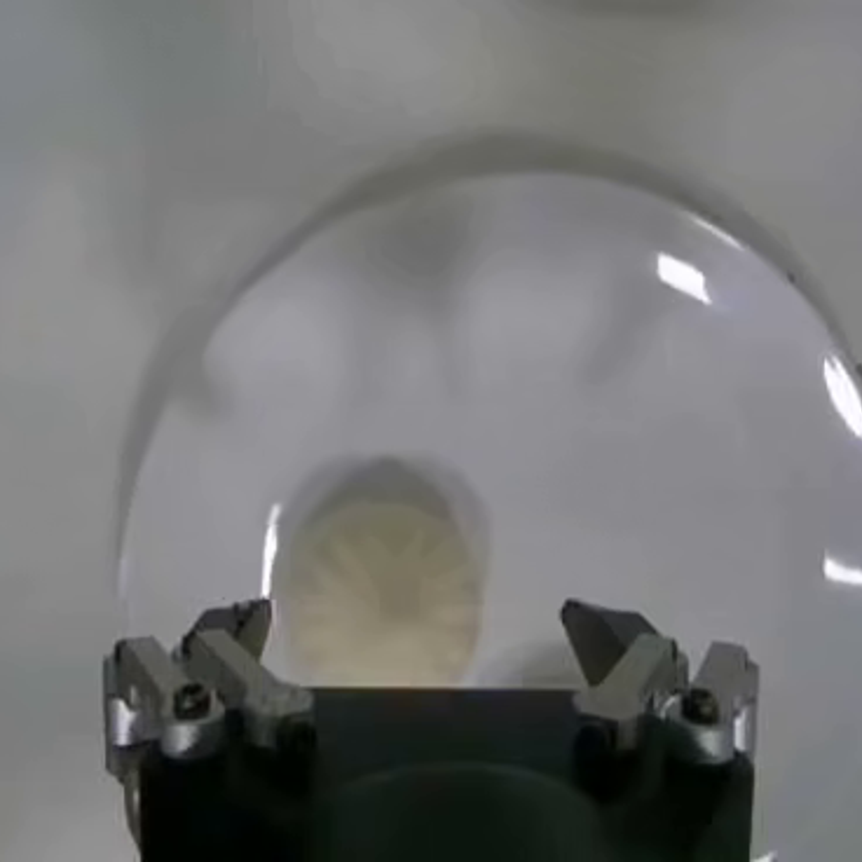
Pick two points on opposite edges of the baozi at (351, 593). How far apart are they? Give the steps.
Actual span ~ 8.2 cm
Endpoints: (279, 593), (481, 593)
Span in pixels = 481 - 279 = 202 px
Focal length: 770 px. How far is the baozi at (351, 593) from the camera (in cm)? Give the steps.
Distance = focal length * actual span / span in pixels = 770 * 8.2 / 202 = 31.3 cm
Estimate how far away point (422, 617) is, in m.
0.308
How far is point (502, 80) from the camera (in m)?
0.311
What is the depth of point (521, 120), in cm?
31.3
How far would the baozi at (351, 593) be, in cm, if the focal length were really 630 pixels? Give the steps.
Distance = focal length * actual span / span in pixels = 630 * 8.2 / 202 = 25.6 cm
